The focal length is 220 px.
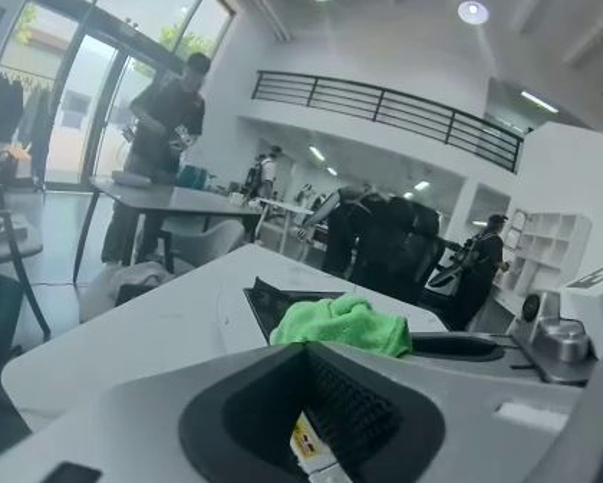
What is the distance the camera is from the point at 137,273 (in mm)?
671

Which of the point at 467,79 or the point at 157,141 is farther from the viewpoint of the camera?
the point at 467,79

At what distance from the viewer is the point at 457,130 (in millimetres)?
3340

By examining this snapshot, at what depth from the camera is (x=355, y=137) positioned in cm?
390.7

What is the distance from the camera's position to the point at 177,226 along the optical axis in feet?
9.141

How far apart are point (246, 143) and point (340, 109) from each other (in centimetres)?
260.4

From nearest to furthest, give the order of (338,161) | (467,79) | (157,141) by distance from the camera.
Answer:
(157,141)
(467,79)
(338,161)

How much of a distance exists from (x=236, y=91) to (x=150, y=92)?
3820 millimetres

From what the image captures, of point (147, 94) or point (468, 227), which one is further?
point (468, 227)

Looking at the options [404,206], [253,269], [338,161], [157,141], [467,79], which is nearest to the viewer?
[253,269]

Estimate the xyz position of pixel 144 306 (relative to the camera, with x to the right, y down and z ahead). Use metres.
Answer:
(-0.241, 0.102, 0.287)

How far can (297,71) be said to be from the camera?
4.233 m

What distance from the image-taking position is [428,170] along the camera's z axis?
4.014 m

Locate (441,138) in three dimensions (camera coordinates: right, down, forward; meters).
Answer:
(2.680, -1.954, 3.478)

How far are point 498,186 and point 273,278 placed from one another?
462.4 cm

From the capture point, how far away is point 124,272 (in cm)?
65.2

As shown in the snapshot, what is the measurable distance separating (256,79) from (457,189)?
17.809 ft

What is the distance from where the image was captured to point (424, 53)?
10.786 ft

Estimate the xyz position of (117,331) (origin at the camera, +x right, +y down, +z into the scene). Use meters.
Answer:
(-0.240, 0.119, 0.224)

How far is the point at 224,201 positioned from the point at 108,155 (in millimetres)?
3053

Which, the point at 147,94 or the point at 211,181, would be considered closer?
the point at 147,94

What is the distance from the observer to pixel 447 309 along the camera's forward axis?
8.688ft

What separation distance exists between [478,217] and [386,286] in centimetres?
397.8
